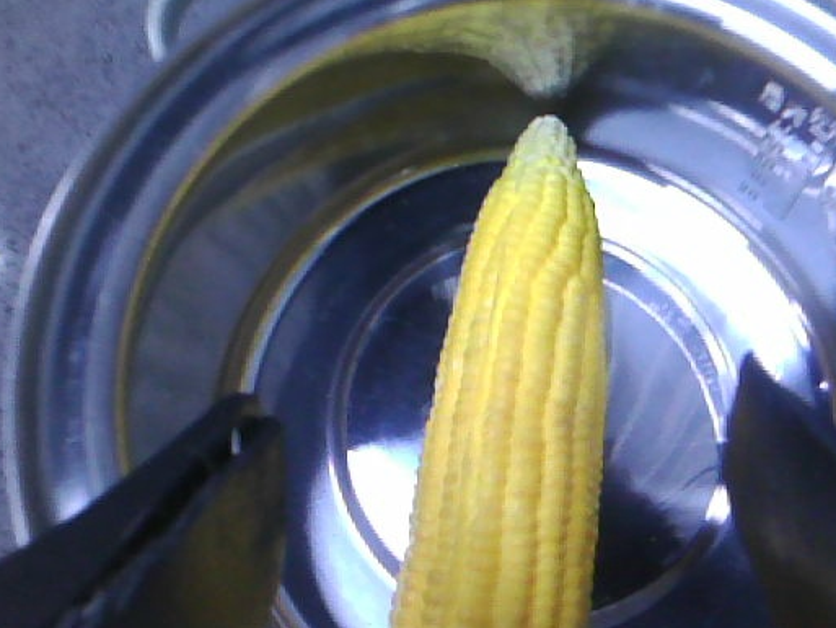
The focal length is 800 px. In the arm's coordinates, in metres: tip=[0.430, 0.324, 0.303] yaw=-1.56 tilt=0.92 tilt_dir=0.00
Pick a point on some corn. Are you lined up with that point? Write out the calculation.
Corn: at (509, 477)
Spot straight below the gripper: (504, 561)
Offset right in the picture ≈ 0.002 m
Offset up in the picture ≈ 0.019 m
Picture right, in the arm's axes = (cos(yaw), sin(yaw)) = (cos(-1.56), sin(-1.56)) = (0.011, -1.000)
Picture up, in the arm's axes = (-sin(yaw), cos(yaw)) = (1.000, 0.011)
Move = offset right · picture right + offset up · picture up = 0.002 · (0.011, -1.000) + 0.019 · (1.000, 0.011) = (0.019, -0.002) m
New position = tip + move = (0.430, 0.324) + (0.019, -0.002) = (0.449, 0.322) m
Distance to move = √(0.019² + (-0.002)²) = 0.019 m
Lined up (within 0.02 m)? 0.019 < 0.02, so yes
